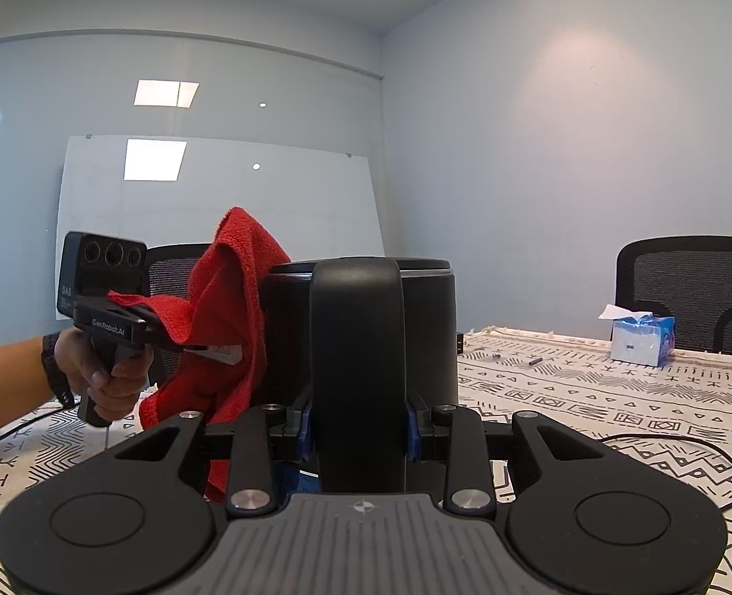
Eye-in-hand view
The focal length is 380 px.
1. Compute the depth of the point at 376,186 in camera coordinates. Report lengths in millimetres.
about 2416 millimetres
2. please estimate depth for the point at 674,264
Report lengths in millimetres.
about 668 millimetres
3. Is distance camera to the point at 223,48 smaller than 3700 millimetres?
yes
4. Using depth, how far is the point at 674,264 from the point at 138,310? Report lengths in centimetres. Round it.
about 100 centimetres
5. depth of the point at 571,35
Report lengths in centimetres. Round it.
about 134 centimetres
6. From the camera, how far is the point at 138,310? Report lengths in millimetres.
about 250 millimetres
